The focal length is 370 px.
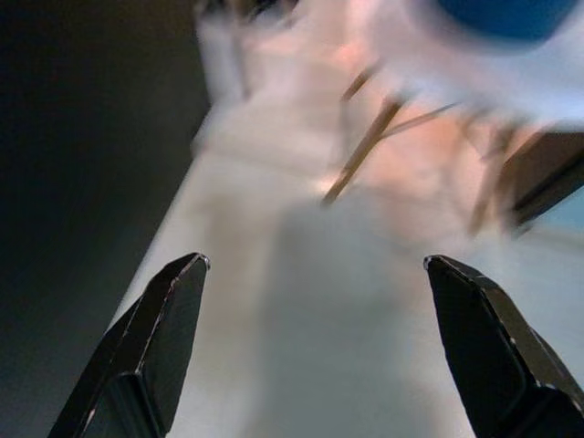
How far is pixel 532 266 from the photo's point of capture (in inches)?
32.46

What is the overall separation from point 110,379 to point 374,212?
903 mm

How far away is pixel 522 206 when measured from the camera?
35.65 inches

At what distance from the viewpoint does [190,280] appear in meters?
0.097

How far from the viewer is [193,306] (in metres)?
0.101

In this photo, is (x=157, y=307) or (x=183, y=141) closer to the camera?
(x=157, y=307)

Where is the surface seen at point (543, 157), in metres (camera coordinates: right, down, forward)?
(0.595, -0.146, 0.889)

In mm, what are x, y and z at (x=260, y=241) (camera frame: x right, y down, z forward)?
(-86, 57, 918)

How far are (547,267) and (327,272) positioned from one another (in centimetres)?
49.0

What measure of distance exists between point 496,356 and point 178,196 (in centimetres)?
101.1

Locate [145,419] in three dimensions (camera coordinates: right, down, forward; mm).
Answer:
(-29, 39, 71)

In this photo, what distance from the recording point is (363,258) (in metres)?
0.868

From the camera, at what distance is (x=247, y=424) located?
76.3 cm

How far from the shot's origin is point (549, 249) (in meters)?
0.851

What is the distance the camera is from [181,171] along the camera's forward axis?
96.7cm

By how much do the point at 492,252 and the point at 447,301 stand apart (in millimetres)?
857

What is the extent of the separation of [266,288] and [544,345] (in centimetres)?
80.6

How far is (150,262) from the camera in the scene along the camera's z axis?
2.903 feet

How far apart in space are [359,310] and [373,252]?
0.141 m

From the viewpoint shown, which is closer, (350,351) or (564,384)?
(564,384)

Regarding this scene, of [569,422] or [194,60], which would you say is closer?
[569,422]
